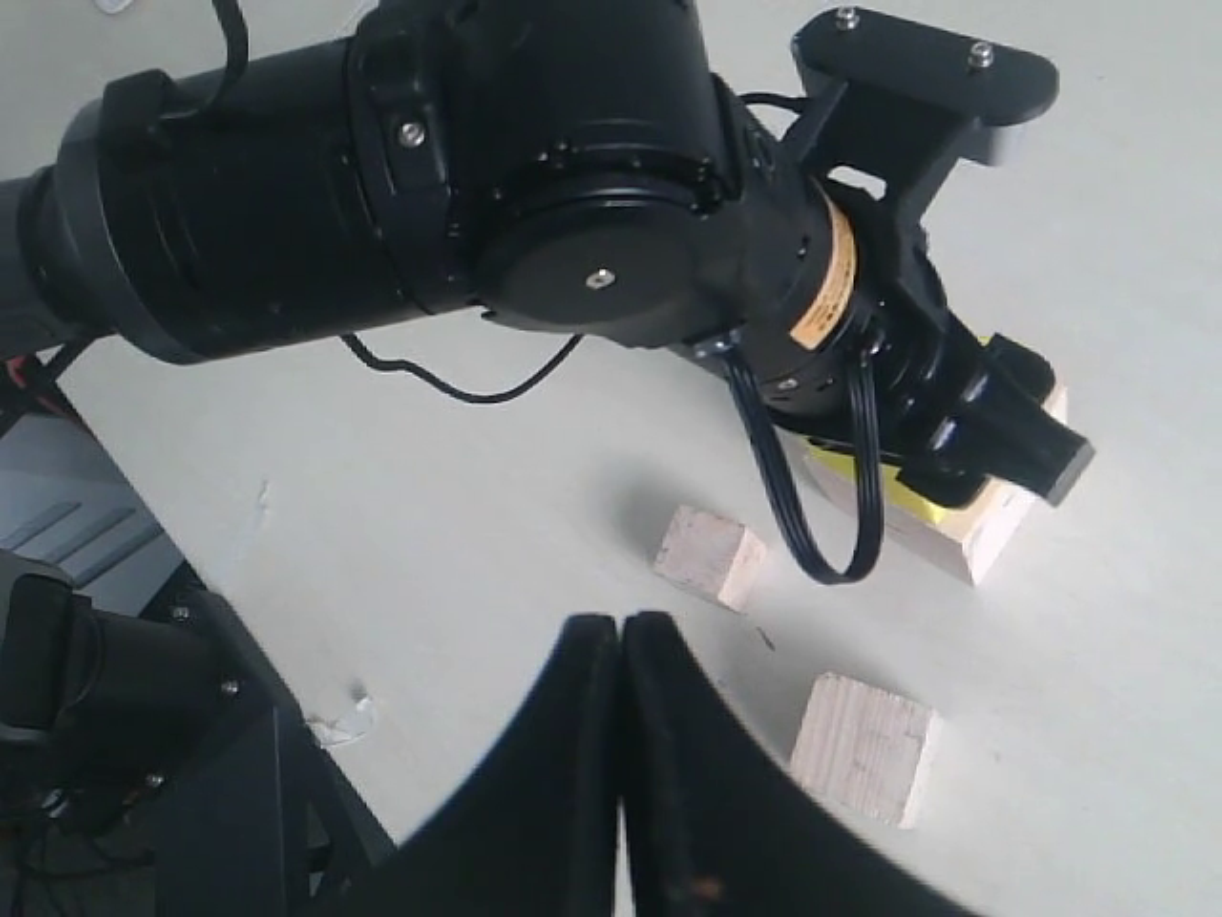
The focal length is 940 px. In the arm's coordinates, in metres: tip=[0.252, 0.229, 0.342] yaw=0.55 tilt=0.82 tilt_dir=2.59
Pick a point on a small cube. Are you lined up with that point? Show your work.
Small cube: at (863, 753)
Going straight down, the gripper lands at: (931, 750)
Offset right in the image ≈ -0.026 m
Offset up in the image ≈ -0.002 m
Image right, in the arm's axes = (cos(yaw), sin(yaw)) = (cos(0.55), sin(0.55)) = (0.853, 0.523)
Image up, in the arm's axes = (-sin(yaw), cos(yaw)) = (-0.523, 0.853)
Move = offset right × image right + offset up × image up = -0.026 × (0.853, 0.523) + (-0.002) × (-0.523, 0.853) = (-0.021, -0.015) m
Goal = tip + move = (0.252, 0.229) + (-0.021, -0.015) = (0.231, 0.214) m
Length of the move = √((-0.021)² + (-0.015)²) = 0.026 m
Lined up (within 0.02 m)? 0.026 ≥ 0.02, so no
